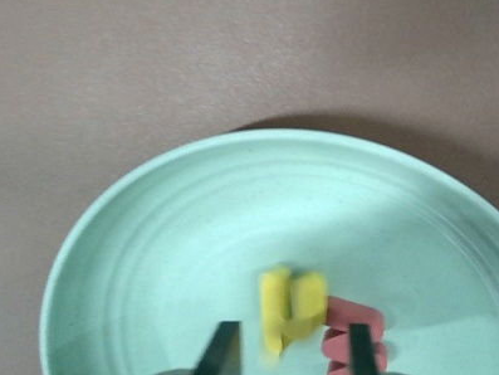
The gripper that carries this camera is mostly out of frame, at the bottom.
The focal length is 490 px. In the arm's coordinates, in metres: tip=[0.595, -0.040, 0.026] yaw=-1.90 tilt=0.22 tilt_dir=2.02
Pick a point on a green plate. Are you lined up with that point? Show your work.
Green plate: pixel (143, 249)
Where the gripper would land: (302, 338)
Offset right in the image: about -0.063 m
Offset up in the image: about 0.030 m
Image right, in the arm's axes = (cos(yaw), sin(yaw)) = (cos(-1.90), sin(-1.90)) = (-0.323, -0.946)
Image up, in the arm's axes = (-sin(yaw), cos(yaw)) = (0.946, -0.323)
Move = offset right * image right + offset up * image up = -0.063 * (-0.323, -0.946) + 0.030 * (0.946, -0.323) = (0.049, 0.050) m
Goal = tip + move = (0.595, -0.040) + (0.049, 0.050) = (0.644, 0.010) m
Distance to move = sqrt(0.049^2 + 0.050^2) = 0.070 m
Lined up (within 0.02 m)? 0.070 >= 0.02, so no
